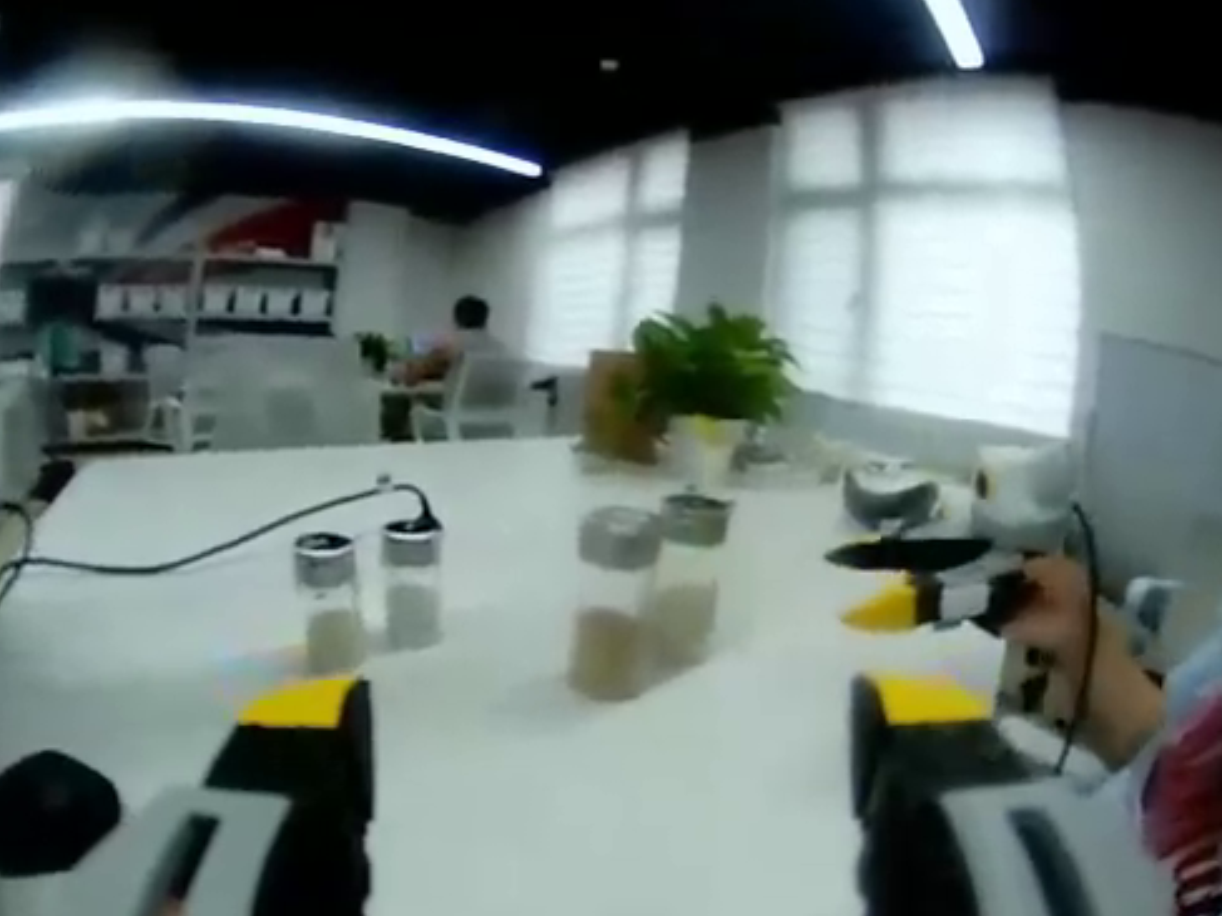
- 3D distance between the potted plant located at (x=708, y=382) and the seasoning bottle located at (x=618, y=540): 78 cm
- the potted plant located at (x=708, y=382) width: 33 cm
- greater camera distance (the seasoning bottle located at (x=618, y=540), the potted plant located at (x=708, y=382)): The potted plant
